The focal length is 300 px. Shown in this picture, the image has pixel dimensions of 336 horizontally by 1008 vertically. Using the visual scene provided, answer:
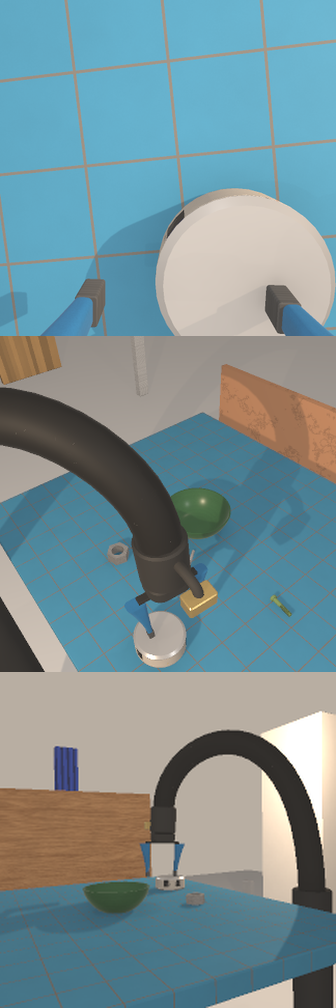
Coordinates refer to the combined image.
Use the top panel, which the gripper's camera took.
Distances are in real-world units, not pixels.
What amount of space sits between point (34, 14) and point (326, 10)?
0.534ft

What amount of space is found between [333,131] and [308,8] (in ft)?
0.22

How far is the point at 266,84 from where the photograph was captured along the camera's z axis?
6.51 inches

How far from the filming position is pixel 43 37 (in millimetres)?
169

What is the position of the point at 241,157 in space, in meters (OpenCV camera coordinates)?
(0.042, -0.006, 0.168)

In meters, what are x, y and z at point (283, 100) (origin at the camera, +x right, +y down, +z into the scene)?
(0.065, -0.037, 0.166)

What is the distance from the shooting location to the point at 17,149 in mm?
173

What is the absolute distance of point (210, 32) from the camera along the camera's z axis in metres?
0.17

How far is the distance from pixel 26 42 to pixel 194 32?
0.10 m

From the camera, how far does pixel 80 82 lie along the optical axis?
0.17 metres

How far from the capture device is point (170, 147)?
0.17 m

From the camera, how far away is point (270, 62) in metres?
0.17

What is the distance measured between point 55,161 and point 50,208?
0.03 m

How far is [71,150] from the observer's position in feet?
0.56
